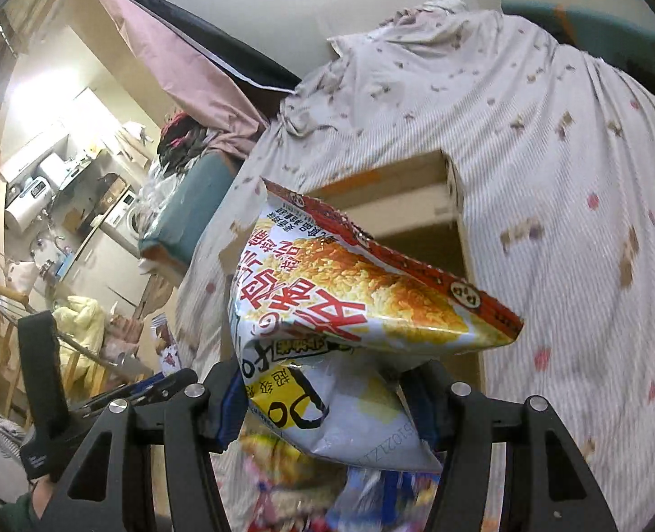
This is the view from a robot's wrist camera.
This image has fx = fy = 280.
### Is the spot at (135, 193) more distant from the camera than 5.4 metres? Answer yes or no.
no

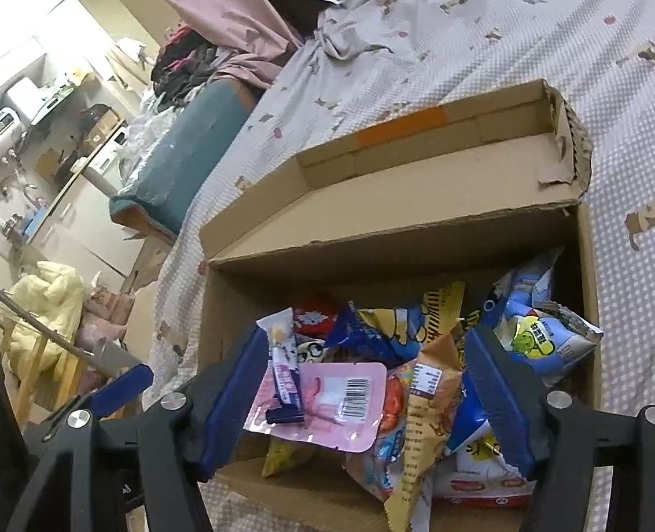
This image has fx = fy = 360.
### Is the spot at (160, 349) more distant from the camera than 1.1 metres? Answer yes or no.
no

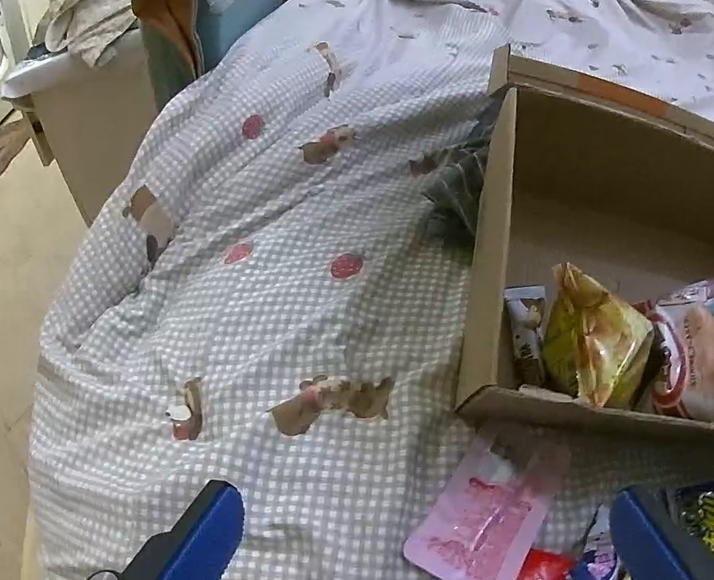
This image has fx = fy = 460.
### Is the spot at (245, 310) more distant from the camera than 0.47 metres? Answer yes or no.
no

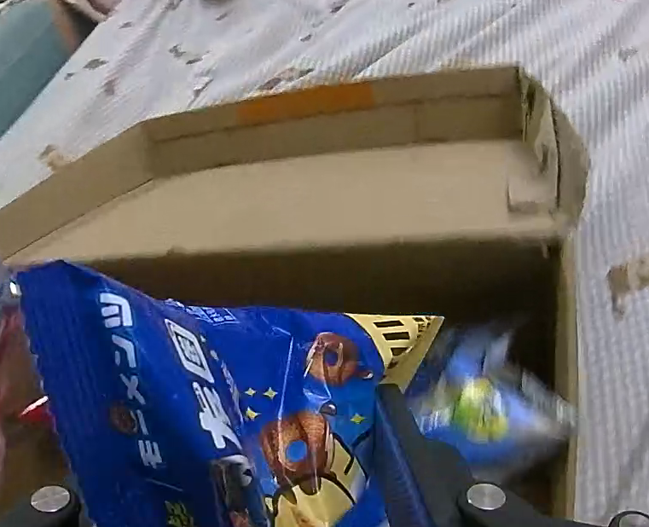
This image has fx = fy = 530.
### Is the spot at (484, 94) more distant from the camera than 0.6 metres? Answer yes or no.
no

